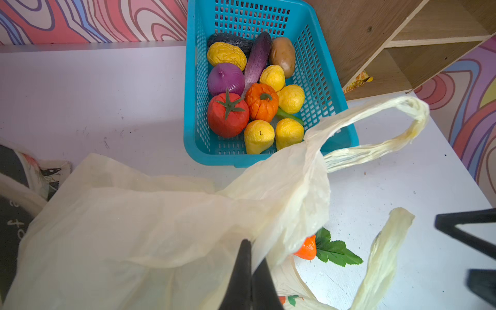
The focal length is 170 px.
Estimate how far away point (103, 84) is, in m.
0.337
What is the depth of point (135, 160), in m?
0.299
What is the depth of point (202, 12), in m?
0.358
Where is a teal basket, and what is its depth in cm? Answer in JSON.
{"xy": [286, 18], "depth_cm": 40.7}
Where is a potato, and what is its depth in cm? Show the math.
Pixel: (281, 56)
Endpoints: (269, 57), (295, 57)
Apparent span = 295 - 269 = 26 px
True span ~ 5.8 cm
Depth = focal length * true span / apparent span = 170 * 5.8 / 26 = 37.9 cm
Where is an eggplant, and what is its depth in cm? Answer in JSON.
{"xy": [243, 43], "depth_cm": 39.9}
